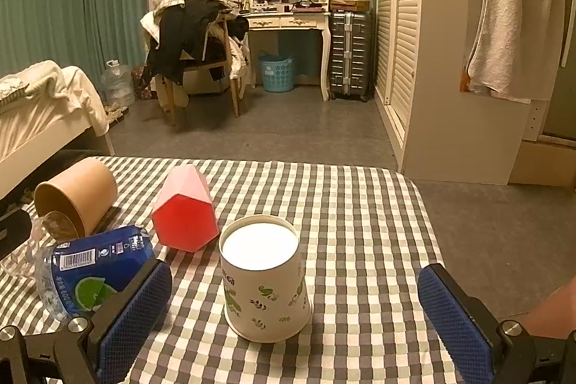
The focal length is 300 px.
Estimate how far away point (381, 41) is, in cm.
203.4
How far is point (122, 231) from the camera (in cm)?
21.6
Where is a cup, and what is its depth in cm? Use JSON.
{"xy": [268, 306], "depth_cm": 18.5}
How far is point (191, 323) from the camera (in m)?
0.216
